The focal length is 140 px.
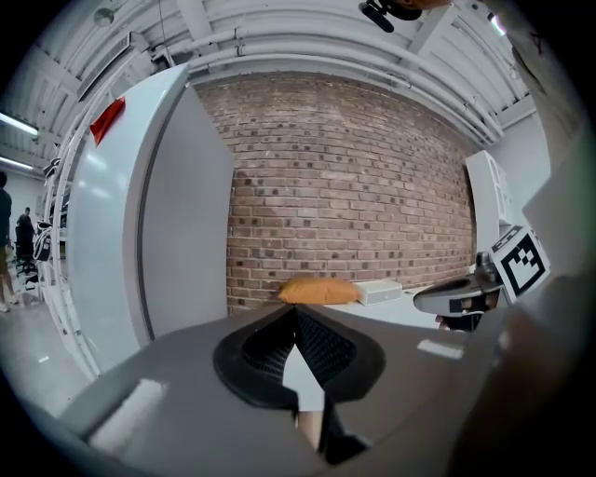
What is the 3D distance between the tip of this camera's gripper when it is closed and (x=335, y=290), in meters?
0.56

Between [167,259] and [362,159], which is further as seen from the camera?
[362,159]

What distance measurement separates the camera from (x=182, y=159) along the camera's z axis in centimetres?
30.6

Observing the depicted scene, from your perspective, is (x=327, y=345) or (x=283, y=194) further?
(x=283, y=194)

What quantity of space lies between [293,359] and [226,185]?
76.0 centimetres

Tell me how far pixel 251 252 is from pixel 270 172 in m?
0.48

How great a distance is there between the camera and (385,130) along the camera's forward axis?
832 mm

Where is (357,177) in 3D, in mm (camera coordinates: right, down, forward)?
(374, -378, 805)

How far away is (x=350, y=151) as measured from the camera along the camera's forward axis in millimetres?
808

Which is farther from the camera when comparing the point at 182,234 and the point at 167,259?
the point at 182,234

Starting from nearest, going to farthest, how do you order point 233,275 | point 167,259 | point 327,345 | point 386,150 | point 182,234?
1. point 327,345
2. point 167,259
3. point 182,234
4. point 233,275
5. point 386,150

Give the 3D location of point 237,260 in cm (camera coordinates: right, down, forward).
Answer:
(-33.8, 12.9, 75.8)

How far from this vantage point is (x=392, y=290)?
629mm

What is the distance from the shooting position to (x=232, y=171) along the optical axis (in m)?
0.69

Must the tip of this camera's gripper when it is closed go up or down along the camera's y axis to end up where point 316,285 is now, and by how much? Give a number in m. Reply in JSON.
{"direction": "down", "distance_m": 0.166}

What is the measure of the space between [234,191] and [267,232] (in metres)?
0.32

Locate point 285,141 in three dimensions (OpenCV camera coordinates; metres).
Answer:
(-0.076, -0.612, 0.788)

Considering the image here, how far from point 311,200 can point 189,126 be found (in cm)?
64.9

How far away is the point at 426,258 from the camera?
2.710 ft

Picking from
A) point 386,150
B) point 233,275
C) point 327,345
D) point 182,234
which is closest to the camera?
point 327,345

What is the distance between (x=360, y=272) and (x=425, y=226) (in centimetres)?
63.1

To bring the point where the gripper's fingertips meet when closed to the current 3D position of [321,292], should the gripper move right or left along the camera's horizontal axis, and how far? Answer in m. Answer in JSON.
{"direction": "right", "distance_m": 0.102}

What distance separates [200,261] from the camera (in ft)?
1.50

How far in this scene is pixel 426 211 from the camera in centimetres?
83.3

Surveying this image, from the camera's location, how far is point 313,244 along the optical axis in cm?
78.2

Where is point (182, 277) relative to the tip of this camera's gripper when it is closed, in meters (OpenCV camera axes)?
(-0.356, 0.067, 0.241)

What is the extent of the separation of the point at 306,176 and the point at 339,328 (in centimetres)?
82.8
